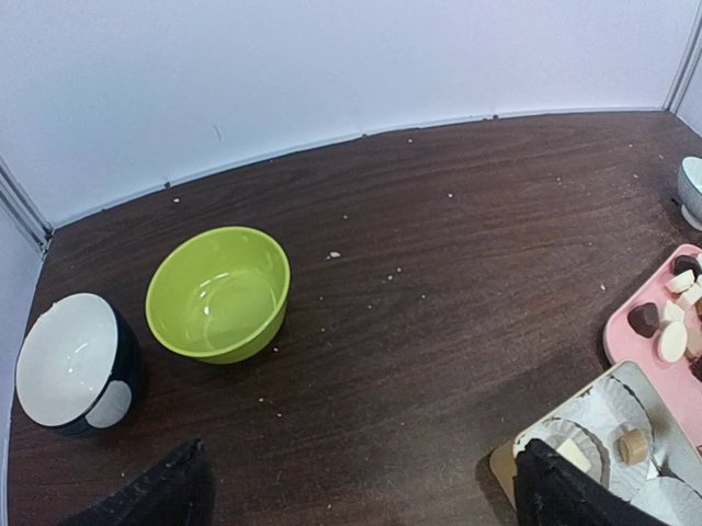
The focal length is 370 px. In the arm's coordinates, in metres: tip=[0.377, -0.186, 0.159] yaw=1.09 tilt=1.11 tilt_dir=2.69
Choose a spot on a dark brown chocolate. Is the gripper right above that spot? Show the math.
Dark brown chocolate: at (644, 320)
Going straight down, the gripper lands at: (375, 500)
Offset right in the image ~ 0.232 m
Offset up in the image ~ 0.112 m
Image right, in the arm's axes = (cos(yaw), sin(yaw)) = (cos(1.09), sin(1.09)) = (0.462, 0.887)
Image up, in the arm's axes = (-sin(yaw), cos(yaw)) = (-0.887, 0.462)
Move = offset right * image right + offset up * image up = 0.232 * (0.462, 0.887) + 0.112 * (-0.887, 0.462) = (0.008, 0.258) m
Target = tip + move = (0.377, -0.186) + (0.008, 0.258) = (0.385, 0.072) m
Length of the move = sqrt(0.008**2 + 0.258**2) = 0.258 m
Lined up (within 0.02 m)? 0.258 >= 0.02, so no
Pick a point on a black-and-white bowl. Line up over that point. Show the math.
Black-and-white bowl: at (79, 362)
Going straight down, the gripper lands at: (375, 500)
Offset right in the image ~ -0.247 m
Offset up in the image ~ 0.076 m
Image right, in the arm's axes = (cos(yaw), sin(yaw)) = (cos(1.09), sin(1.09)) = (0.462, 0.887)
Image up, in the arm's axes = (-sin(yaw), cos(yaw)) = (-0.887, 0.462)
Move = offset right * image right + offset up * image up = -0.247 * (0.462, 0.887) + 0.076 * (-0.887, 0.462) = (-0.182, -0.184) m
Target = tip + move = (0.377, -0.186) + (-0.182, -0.184) = (0.195, -0.370) m
Length of the move = sqrt((-0.182)**2 + (-0.184)**2) = 0.259 m
Already lined up (within 0.02 m)? 0.259 >= 0.02, so no
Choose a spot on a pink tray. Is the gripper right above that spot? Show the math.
Pink tray: at (674, 380)
Going straight down, the gripper lands at: (375, 500)
Offset right in the image ~ 0.258 m
Offset up in the image ~ 0.059 m
Image right, in the arm's axes = (cos(yaw), sin(yaw)) = (cos(1.09), sin(1.09)) = (0.462, 0.887)
Image up, in the arm's axes = (-sin(yaw), cos(yaw)) = (-0.887, 0.462)
Move = offset right * image right + offset up * image up = 0.258 * (0.462, 0.887) + 0.059 * (-0.887, 0.462) = (0.067, 0.256) m
Target = tip + move = (0.377, -0.186) + (0.067, 0.256) = (0.444, 0.070) m
Length of the move = sqrt(0.067**2 + 0.256**2) = 0.265 m
Lined up (within 0.02 m)? 0.265 >= 0.02, so no
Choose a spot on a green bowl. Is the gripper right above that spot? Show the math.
Green bowl: at (217, 293)
Going straight down, the gripper lands at: (375, 500)
Offset right in the image ~ -0.131 m
Offset up in the image ~ 0.155 m
Image right, in the arm's axes = (cos(yaw), sin(yaw)) = (cos(1.09), sin(1.09)) = (0.462, 0.887)
Image up, in the arm's axes = (-sin(yaw), cos(yaw)) = (-0.887, 0.462)
Move = offset right * image right + offset up * image up = -0.131 * (0.462, 0.887) + 0.155 * (-0.887, 0.462) = (-0.198, -0.045) m
Target = tip + move = (0.377, -0.186) + (-0.198, -0.045) = (0.179, -0.231) m
Length of the move = sqrt((-0.198)**2 + (-0.045)**2) = 0.203 m
Lined up (within 0.02 m)? 0.203 >= 0.02, so no
